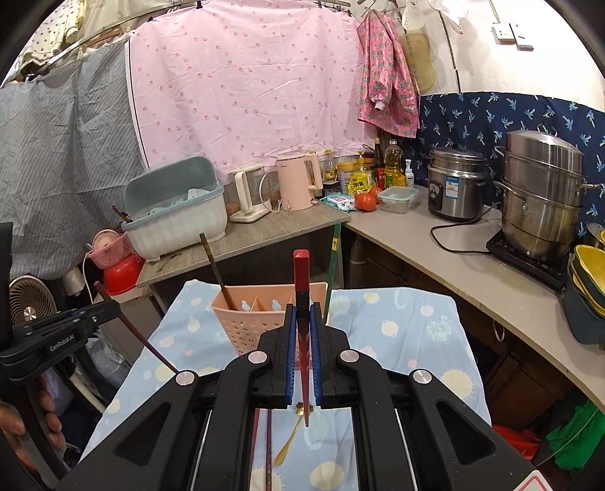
Question: How far does the spot at pixel x=284, y=283 lie from the point of view of this shot?
A: 26.5 inches
B: 45.6 inches
C: 15.4 inches
Answer: B

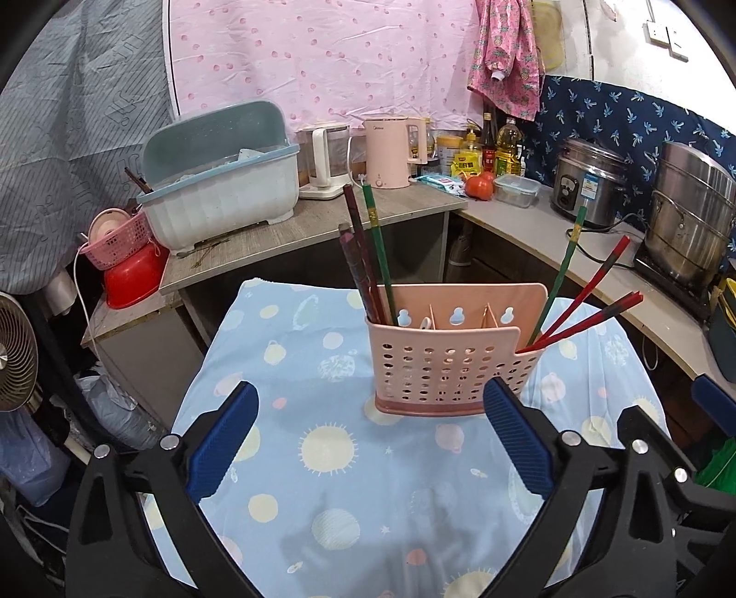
Question: How far does the spot at pixel x=296, y=334 lie from the point of view of this shot?
A: 9.7 inches
B: 5.6 inches
C: 16.8 inches
Answer: C

